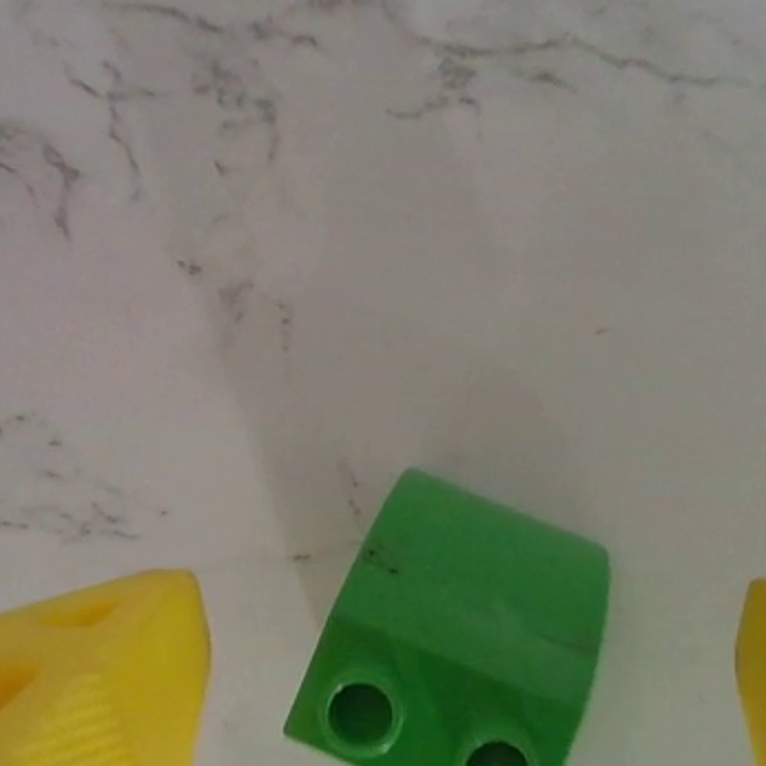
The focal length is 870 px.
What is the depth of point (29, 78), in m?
0.136
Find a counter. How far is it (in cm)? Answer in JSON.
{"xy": [645, 156], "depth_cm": 13.1}
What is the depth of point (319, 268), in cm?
13.2
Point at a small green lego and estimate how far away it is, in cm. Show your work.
Location: (457, 654)
Opposite edges: (337, 600), (587, 702)
Size in the image = √((587 - 337)² + (702 - 600)²) = 270 px
True size ≈ 3.1 cm
Distance = focal length · true size / size in the image = 870 · 3.1 / 270 = 10.0 cm
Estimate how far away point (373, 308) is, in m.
0.131
